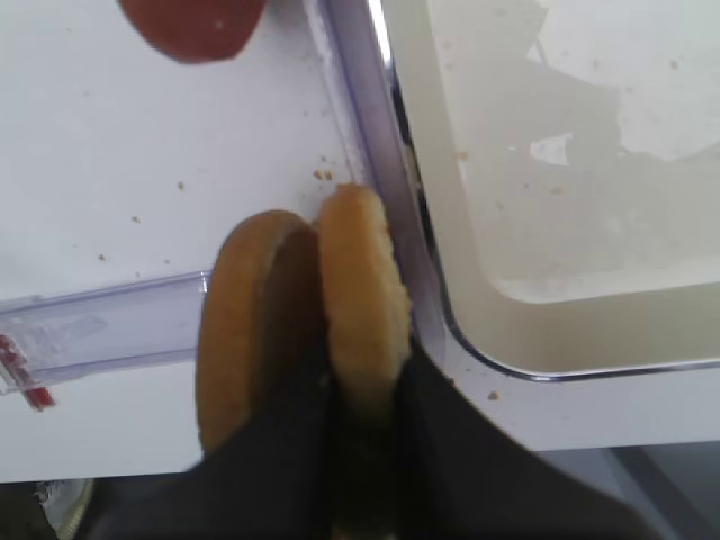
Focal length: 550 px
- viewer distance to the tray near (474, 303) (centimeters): 16.8
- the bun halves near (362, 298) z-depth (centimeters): 10.3
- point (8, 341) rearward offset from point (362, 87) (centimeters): 7.0
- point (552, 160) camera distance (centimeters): 15.4
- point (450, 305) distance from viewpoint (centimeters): 15.5
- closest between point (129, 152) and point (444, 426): point (444, 426)
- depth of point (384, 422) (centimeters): 9.8
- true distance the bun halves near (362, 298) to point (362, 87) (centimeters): 7.5
